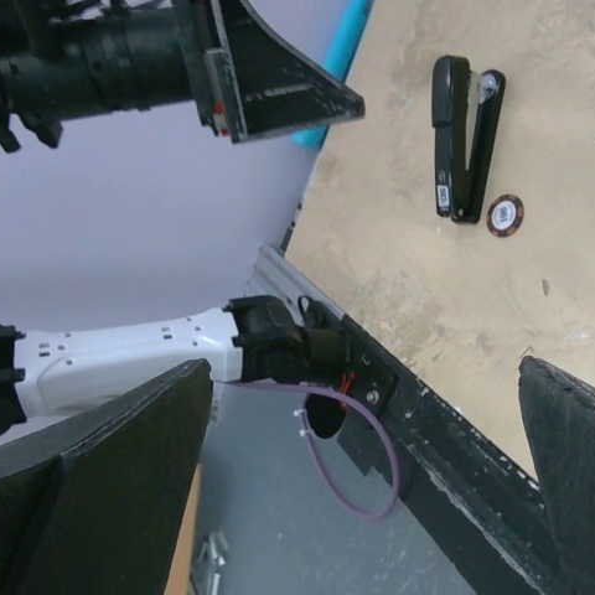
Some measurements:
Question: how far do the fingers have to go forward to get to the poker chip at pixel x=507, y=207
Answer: About 31.8 cm along the axis.

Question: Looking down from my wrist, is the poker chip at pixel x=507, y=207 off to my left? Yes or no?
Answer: No

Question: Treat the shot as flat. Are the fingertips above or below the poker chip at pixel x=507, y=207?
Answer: In the shot, the fingertips are below the poker chip at pixel x=507, y=207.

